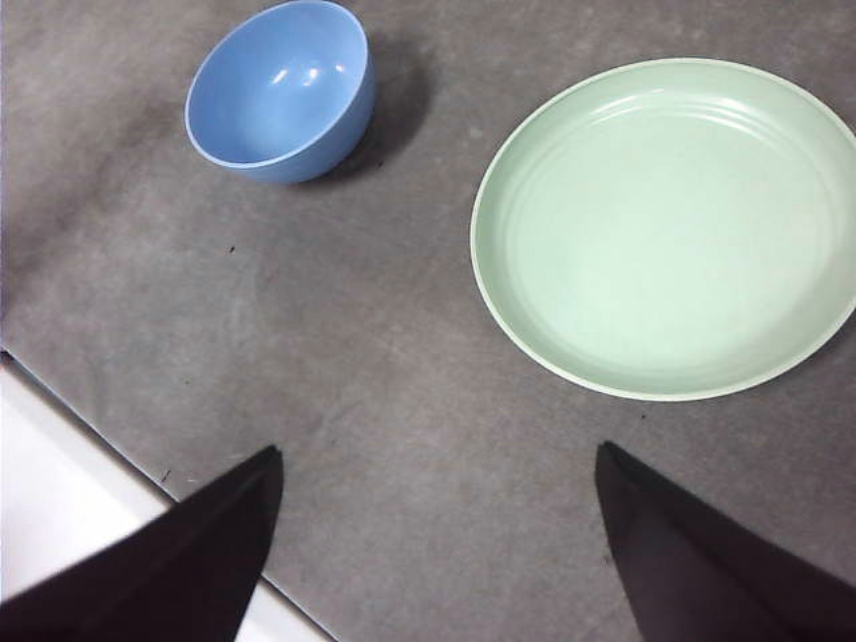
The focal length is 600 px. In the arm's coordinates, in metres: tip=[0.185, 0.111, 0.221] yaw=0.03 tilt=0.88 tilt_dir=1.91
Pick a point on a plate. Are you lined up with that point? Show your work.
Plate: at (669, 228)
Spot straight below the gripper: (578, 551)
Gap right in the image ≈ 0.067 m
Gap up in the image ≈ 0.167 m
Image right, in the arm's axes = (cos(yaw), sin(yaw)) = (cos(0.03), sin(0.03)) = (1.000, 0.030)
Image up, in the arm's axes = (-sin(yaw), cos(yaw)) = (-0.030, 1.000)
Move = gap right × image right + gap up × image up = 0.067 × (1.000, 0.030) + 0.167 × (-0.030, 1.000) = (0.062, 0.169) m
Target = tip + move = (0.185, 0.111) + (0.062, 0.169) = (0.247, 0.280) m
Distance to move = √(0.062² + 0.169²) = 0.180 m
Lined up (within 0.02 m)? 0.180 ≥ 0.02, so no
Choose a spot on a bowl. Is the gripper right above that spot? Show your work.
Bowl: at (278, 90)
Spot straight below the gripper: (578, 551)
Gap right in the image ≈ -0.183 m
Gap up in the image ≈ 0.321 m
Image right, in the arm's axes = (cos(yaw), sin(yaw)) = (cos(0.03), sin(0.03)) = (1.000, 0.030)
Image up, in the arm's axes = (-sin(yaw), cos(yaw)) = (-0.030, 1.000)
Move = gap right × image right + gap up × image up = -0.183 × (1.000, 0.030) + 0.321 × (-0.030, 1.000) = (-0.193, 0.316) m
Target = tip + move = (0.185, 0.111) + (-0.193, 0.316) = (-0.008, 0.427) m
Distance to move = √((-0.193)² + 0.316²) = 0.370 m
Lined up (within 0.02 m)? 0.370 ≥ 0.02, so no
